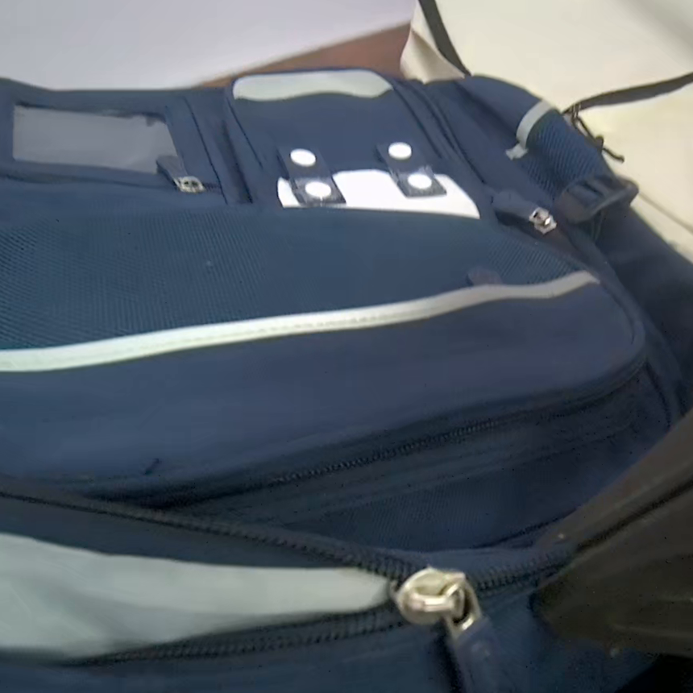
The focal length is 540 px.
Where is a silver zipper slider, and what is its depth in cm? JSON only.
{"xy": [436, 595], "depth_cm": 10.7}
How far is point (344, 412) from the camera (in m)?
0.156
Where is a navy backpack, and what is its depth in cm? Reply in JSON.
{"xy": [184, 384], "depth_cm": 15.3}
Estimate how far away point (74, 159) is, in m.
0.245
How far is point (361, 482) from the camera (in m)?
0.156
